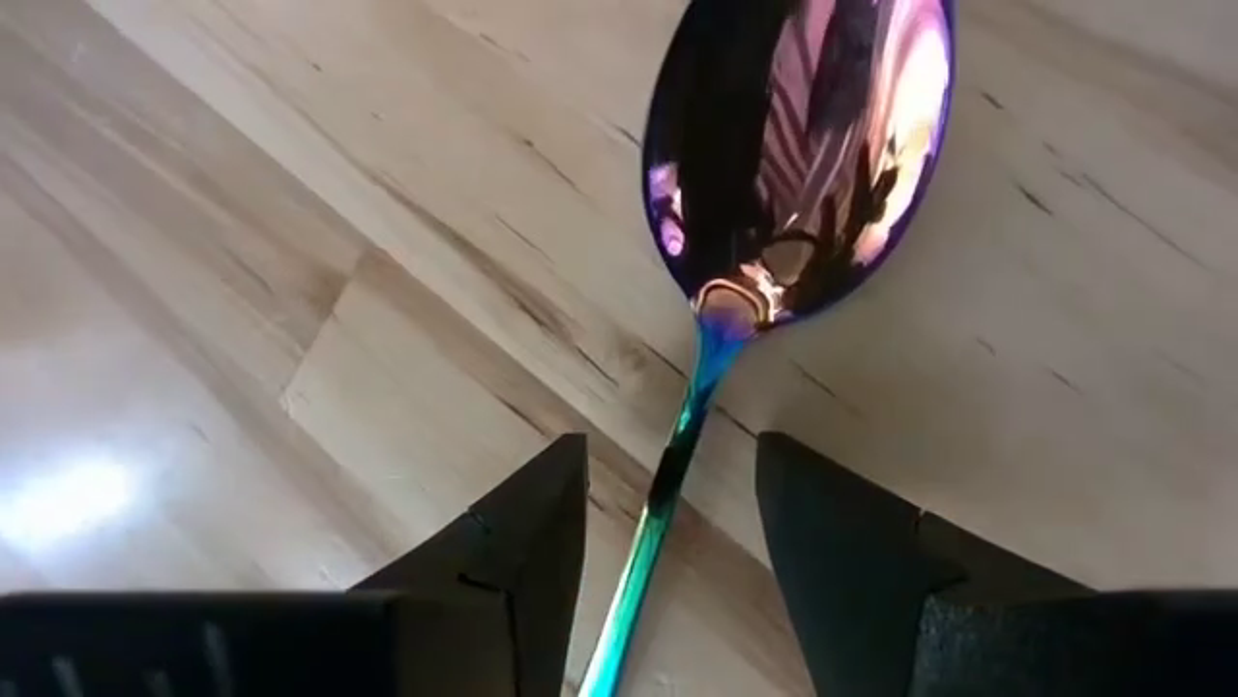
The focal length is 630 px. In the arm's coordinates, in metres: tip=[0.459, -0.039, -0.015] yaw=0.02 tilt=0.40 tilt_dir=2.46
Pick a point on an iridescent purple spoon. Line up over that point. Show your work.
Iridescent purple spoon: at (794, 157)
Where the gripper would land: (680, 463)
Gap right in the picture ≈ 0.019 m
Gap up in the picture ≈ 0.047 m
Picture right, in the arm's axes = (cos(yaw), sin(yaw)) = (cos(0.02), sin(0.02)) = (1.000, 0.020)
Picture up, in the arm's axes = (-sin(yaw), cos(yaw)) = (-0.020, 1.000)
Move = gap right · picture right + gap up · picture up = 0.019 · (1.000, 0.020) + 0.047 · (-0.020, 1.000) = (0.018, 0.047) m
New position = tip + move = (0.459, -0.039) + (0.018, 0.047) = (0.477, 0.008) m
Distance to move = √(0.018² + 0.047²) = 0.050 m
Lined up to begin with (within 0.02 m)? 0.050 ≥ 0.02, so no
